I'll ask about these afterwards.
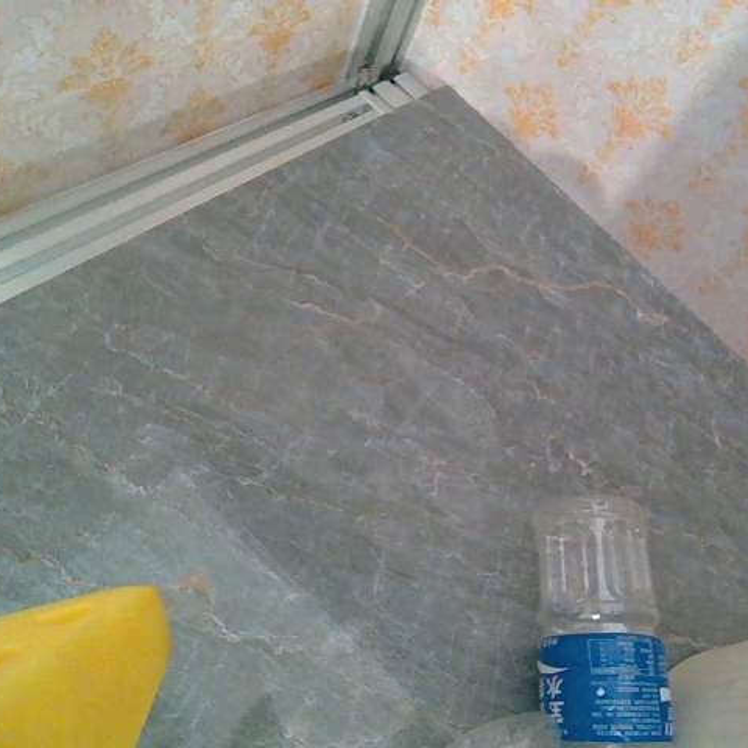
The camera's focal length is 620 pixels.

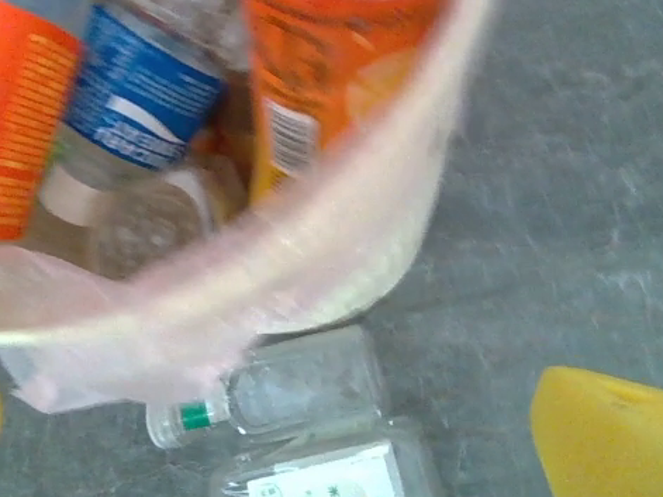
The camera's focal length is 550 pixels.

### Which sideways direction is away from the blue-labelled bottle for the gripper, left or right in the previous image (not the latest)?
left

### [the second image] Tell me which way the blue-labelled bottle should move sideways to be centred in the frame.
right

